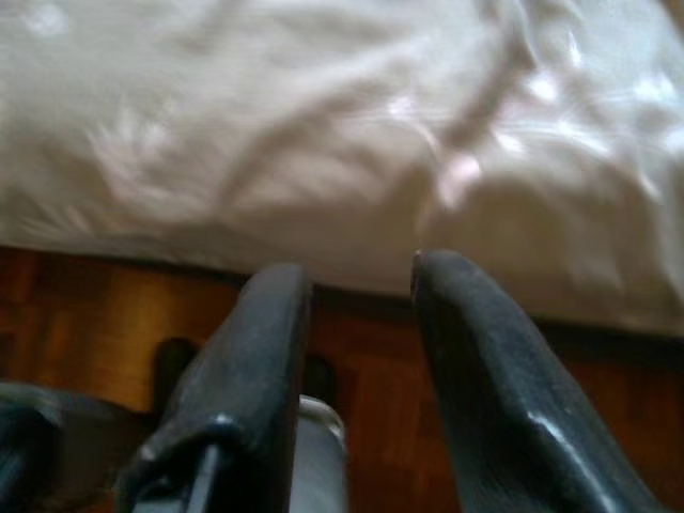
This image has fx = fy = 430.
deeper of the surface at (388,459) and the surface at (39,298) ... the surface at (39,298)
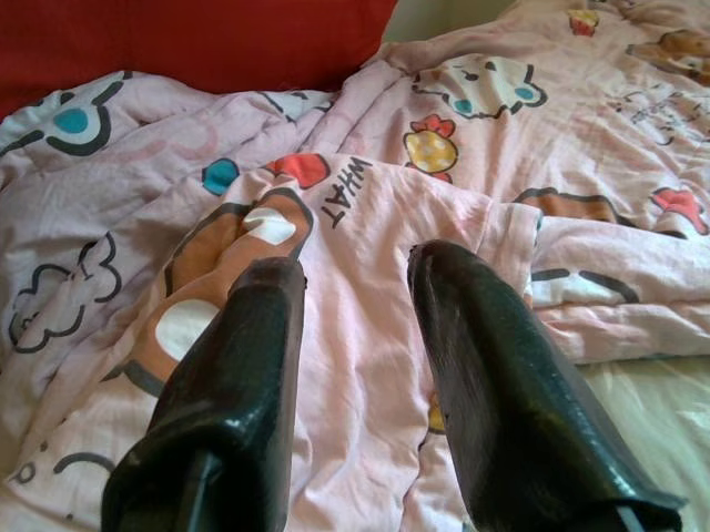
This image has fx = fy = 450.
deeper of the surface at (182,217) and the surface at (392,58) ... the surface at (392,58)
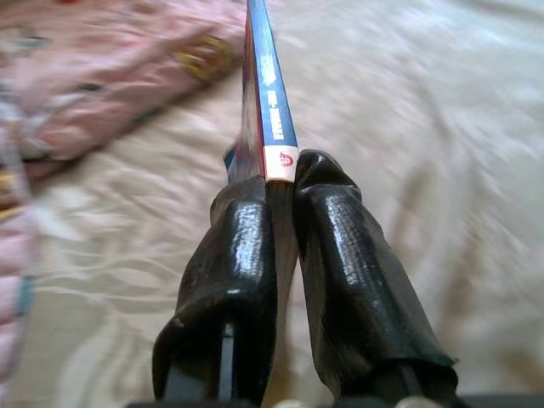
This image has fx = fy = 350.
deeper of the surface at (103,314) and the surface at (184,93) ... the surface at (184,93)
